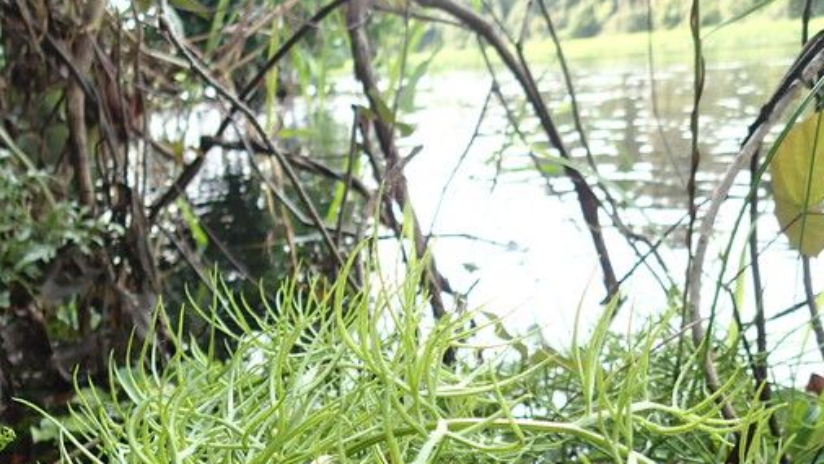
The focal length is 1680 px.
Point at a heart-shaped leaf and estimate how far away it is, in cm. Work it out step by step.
Pixel: (808, 176)
Endpoints: (795, 248), (821, 109)
Apparent span = √((821 - 795)² + (248 - 109)²) = 141 px
True span ≈ 7.9 cm
Depth = focal length · true span / apparent span = 1680 · 7.9 / 141 = 94.1 cm
